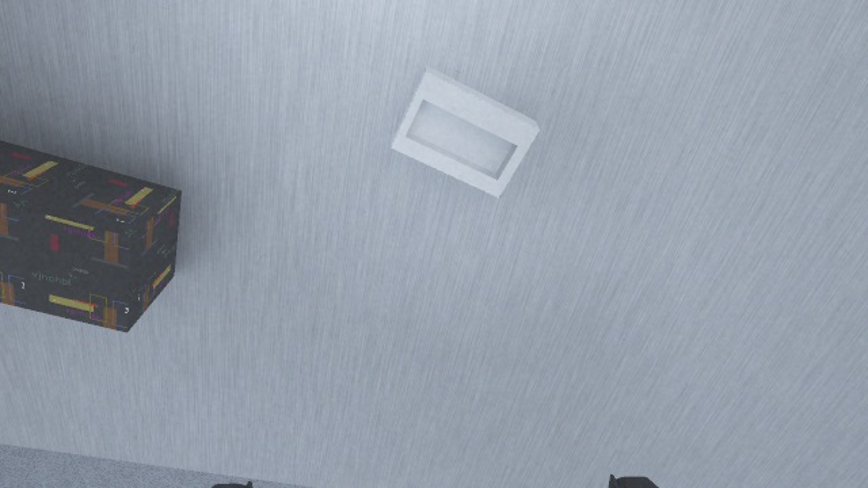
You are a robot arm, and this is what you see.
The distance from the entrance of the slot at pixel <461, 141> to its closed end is 0.4 inches.
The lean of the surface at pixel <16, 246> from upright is 90°.
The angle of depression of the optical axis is 61°.
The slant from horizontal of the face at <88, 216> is 90°.
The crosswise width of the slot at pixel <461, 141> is 0.9 inches.
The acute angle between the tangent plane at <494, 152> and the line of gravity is 90°.
